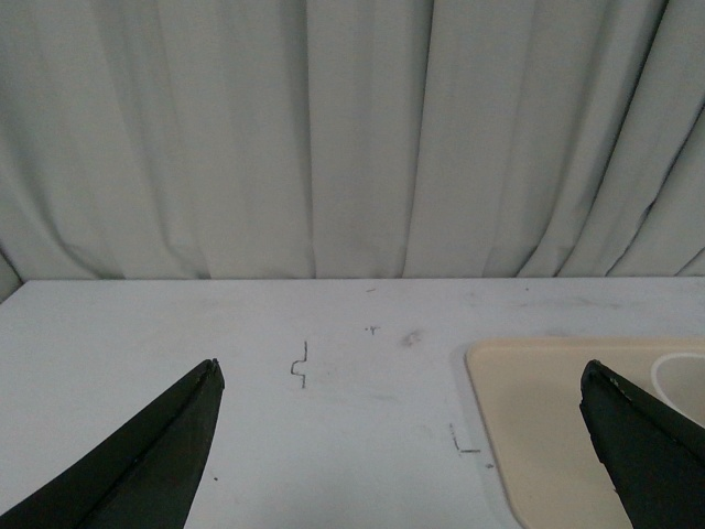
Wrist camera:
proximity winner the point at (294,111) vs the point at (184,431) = the point at (184,431)
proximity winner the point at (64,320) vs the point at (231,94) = the point at (231,94)
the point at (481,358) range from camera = 481 mm
